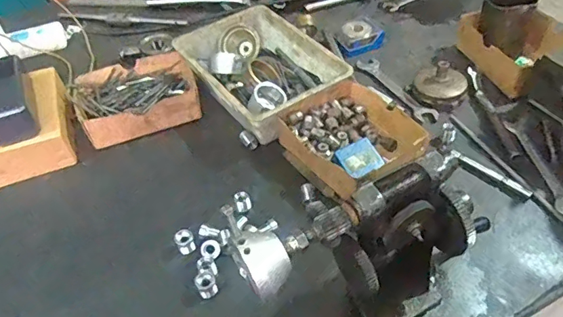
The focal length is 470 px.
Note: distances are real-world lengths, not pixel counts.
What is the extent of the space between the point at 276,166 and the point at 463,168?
24.3cm

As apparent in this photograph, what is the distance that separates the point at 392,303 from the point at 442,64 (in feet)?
1.21

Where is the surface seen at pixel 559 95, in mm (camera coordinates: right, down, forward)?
(353, -80, 591)

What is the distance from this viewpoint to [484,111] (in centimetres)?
67.0

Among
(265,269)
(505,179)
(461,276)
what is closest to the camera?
(265,269)

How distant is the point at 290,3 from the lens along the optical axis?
918mm

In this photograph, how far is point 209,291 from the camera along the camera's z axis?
0.50m

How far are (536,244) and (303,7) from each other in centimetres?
60.1

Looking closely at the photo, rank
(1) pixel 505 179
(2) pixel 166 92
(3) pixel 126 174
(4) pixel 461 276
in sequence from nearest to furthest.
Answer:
1. (4) pixel 461 276
2. (1) pixel 505 179
3. (3) pixel 126 174
4. (2) pixel 166 92

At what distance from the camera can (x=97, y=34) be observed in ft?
2.95

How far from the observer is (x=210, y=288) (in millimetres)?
495

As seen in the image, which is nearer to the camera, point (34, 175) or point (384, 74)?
point (34, 175)

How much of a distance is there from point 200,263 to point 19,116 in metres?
0.31

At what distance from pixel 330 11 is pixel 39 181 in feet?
1.95

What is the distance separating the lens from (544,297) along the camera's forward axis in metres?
0.49

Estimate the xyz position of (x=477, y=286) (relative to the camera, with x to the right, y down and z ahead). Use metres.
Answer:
(0.207, 0.136, 0.495)

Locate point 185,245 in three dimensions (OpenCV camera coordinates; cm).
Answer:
(-10.9, 9.9, 53.7)

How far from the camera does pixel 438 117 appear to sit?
0.68 m

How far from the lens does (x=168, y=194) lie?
24.40 inches

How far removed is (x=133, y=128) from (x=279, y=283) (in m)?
0.43

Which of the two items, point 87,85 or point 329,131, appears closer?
point 329,131

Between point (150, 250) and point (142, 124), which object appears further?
point (142, 124)

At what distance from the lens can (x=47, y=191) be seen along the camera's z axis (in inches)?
24.47
